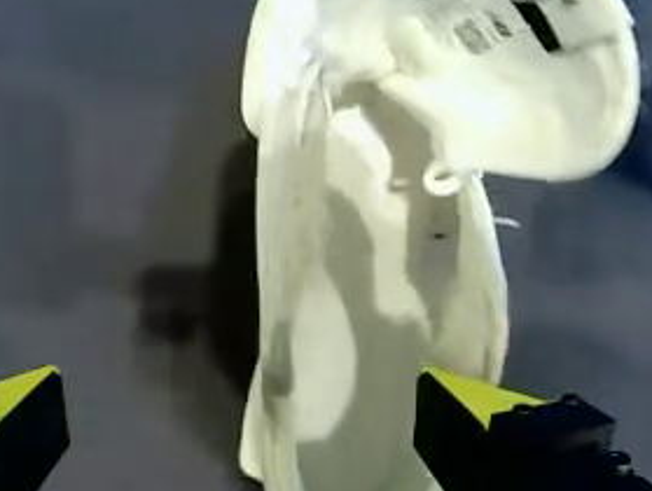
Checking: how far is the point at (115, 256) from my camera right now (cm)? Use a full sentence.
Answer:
From the lens, the point at (115, 256) is about 22.5cm away.
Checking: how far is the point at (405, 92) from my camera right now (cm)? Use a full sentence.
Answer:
From the lens, the point at (405, 92) is about 14.0cm away.
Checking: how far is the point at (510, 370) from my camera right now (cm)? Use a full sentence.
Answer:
From the lens, the point at (510, 370) is about 24.0cm away.
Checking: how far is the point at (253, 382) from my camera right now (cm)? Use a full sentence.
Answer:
From the lens, the point at (253, 382) is about 22.1cm away.
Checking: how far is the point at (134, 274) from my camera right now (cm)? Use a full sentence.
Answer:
From the lens, the point at (134, 274) is about 22.6cm away.
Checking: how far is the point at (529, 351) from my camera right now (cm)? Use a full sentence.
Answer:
From the lens, the point at (529, 351) is about 24.2cm away.
